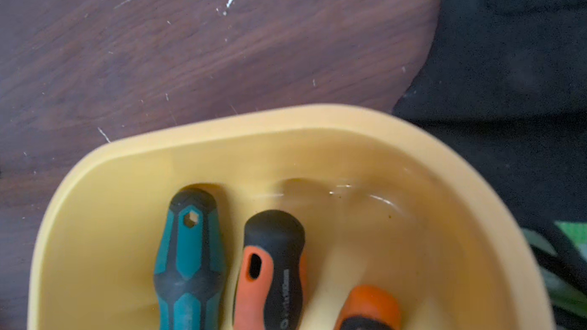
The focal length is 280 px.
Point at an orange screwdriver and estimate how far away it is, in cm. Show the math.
Location: (270, 295)
Opposite edges: (233, 321), (297, 329)
Size in pixels = √((297 - 233)² + (329 - 321)²) = 64 px
Actual size ≈ 2.7 cm
Depth = focal length × actual size / size in pixels = 280 × 2.7 / 64 = 11.8 cm
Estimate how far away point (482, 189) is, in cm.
6.2
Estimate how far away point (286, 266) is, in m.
0.114
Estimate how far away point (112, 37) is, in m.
0.210
